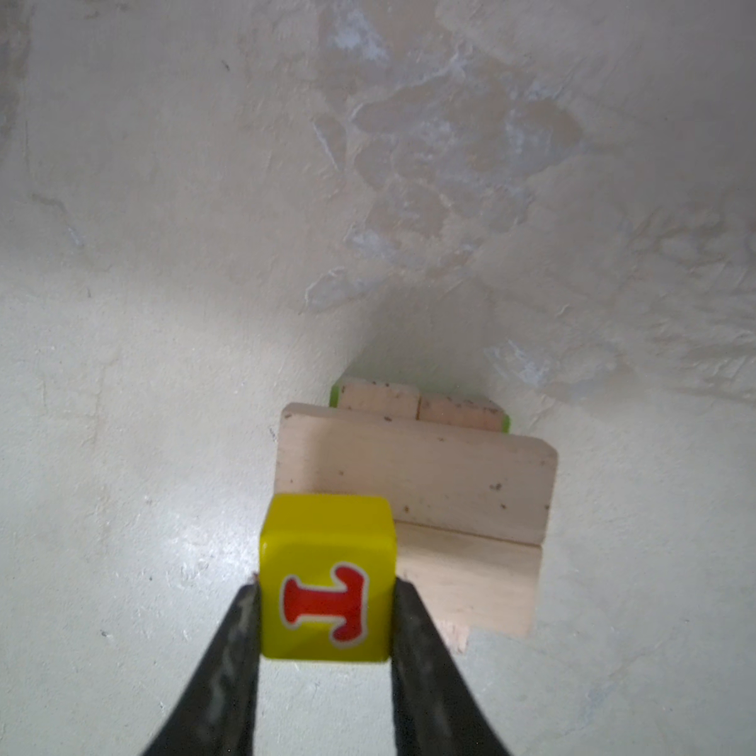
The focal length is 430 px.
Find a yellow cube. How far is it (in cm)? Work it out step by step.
Pixel: (326, 533)
Edge pixels: (259, 574), (393, 579)
Size in the image = √((393 − 259)² + (579 − 574)²) = 134 px
Real size ≈ 2.8 cm
Depth = focal length × real size ÷ size in the image = 430 × 2.8 ÷ 134 = 9.0 cm
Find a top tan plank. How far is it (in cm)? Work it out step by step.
Pixel: (460, 479)
Edge pixels: (277, 448), (551, 494)
Size in the image = √((551 − 277)² + (494 − 448)²) = 278 px
Real size ≈ 7.5 cm
Depth = focal length × real size ÷ size in the image = 430 × 7.5 ÷ 278 = 11.6 cm
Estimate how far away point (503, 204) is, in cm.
16.0
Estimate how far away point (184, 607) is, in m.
0.197
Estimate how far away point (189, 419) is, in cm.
18.7
